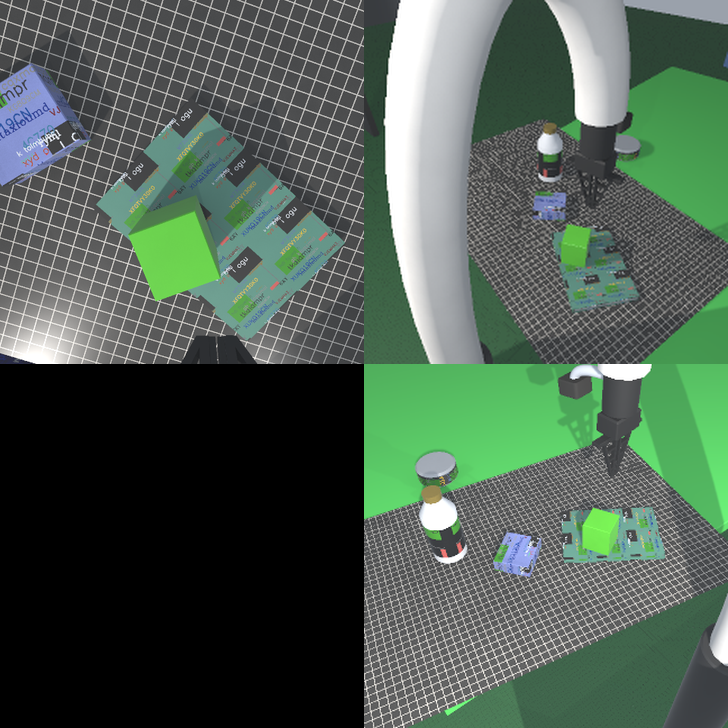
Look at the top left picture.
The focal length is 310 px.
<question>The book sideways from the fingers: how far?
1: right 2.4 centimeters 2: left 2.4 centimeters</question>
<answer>1</answer>
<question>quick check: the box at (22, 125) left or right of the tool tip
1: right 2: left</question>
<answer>2</answer>
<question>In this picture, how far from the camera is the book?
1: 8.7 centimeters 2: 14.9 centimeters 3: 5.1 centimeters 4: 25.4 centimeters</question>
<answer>4</answer>
